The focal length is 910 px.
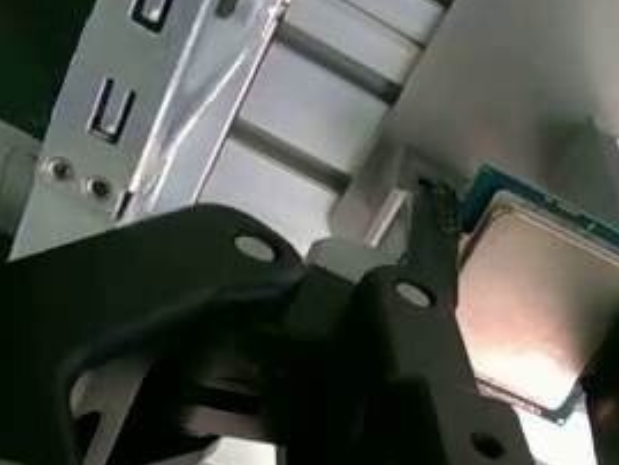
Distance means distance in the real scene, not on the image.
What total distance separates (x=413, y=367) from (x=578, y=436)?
321 mm

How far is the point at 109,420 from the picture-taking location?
0.096m

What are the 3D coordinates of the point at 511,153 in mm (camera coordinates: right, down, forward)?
(74, -29, 333)

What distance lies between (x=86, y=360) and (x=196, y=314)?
0.053 ft

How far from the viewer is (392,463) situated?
0.088 metres

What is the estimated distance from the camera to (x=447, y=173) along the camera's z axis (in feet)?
1.115

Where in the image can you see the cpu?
[555,302]

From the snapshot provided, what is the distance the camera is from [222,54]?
0.685 feet

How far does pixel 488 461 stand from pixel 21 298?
0.046m

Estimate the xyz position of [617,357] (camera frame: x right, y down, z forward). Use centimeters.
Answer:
(5.1, 2.1, 14.6)

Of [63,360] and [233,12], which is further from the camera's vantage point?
[233,12]

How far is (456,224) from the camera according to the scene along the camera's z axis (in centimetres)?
14.1

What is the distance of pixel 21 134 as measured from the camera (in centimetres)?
19.0

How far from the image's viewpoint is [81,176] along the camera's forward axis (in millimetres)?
175

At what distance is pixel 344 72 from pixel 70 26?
0.090 m

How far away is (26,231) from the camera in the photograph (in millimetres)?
182

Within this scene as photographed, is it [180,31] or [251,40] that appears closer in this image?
[180,31]

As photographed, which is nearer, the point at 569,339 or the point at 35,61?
the point at 569,339
